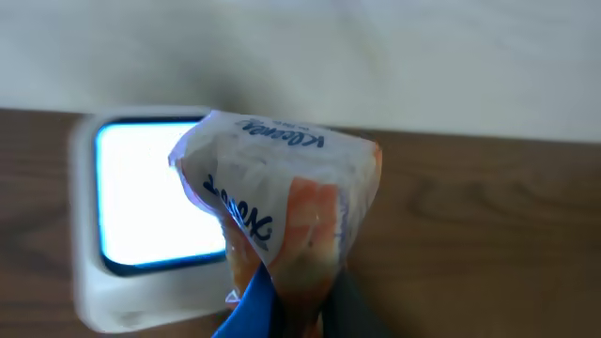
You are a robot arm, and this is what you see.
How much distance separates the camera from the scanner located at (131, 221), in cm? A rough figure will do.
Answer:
Around 15 cm
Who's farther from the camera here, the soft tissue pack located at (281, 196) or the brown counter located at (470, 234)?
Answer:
The brown counter
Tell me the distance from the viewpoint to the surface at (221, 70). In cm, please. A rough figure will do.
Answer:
Around 27 cm
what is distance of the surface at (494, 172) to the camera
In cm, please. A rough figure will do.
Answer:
Around 36 cm
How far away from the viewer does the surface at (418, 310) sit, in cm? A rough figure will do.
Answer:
Around 25 cm
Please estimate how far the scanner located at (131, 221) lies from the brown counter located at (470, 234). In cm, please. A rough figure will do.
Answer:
Around 31 cm
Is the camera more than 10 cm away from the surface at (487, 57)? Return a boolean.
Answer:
True
